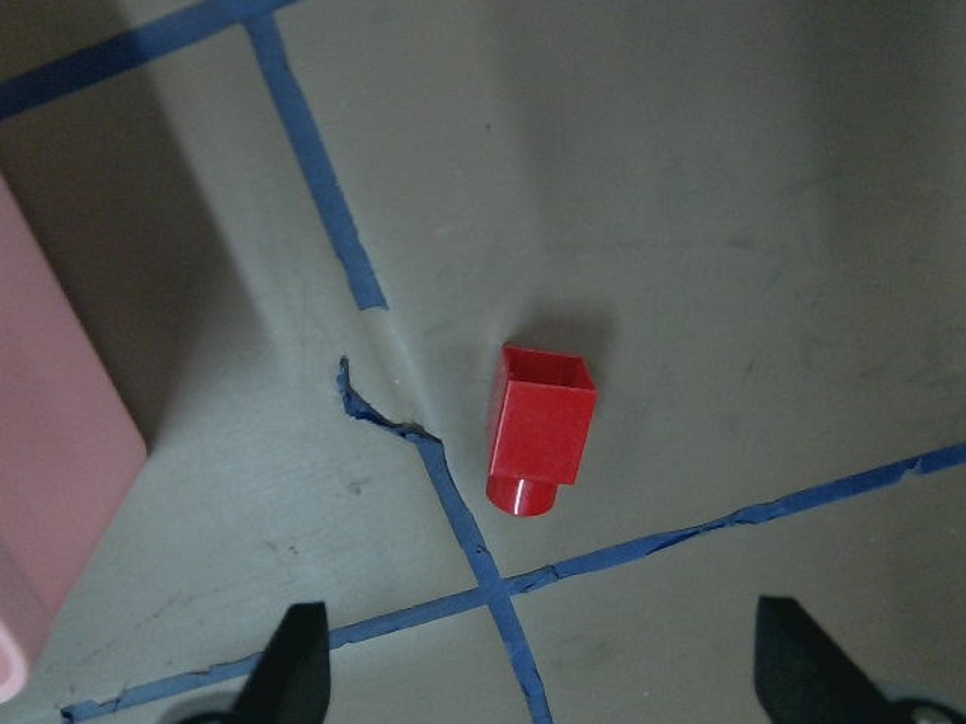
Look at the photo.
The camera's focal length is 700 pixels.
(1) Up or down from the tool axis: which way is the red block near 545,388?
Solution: up
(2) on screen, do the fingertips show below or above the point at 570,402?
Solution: below
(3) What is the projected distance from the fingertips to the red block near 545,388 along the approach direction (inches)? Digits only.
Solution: 3.0
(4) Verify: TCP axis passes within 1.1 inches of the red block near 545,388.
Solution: no
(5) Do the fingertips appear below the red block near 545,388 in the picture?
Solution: yes
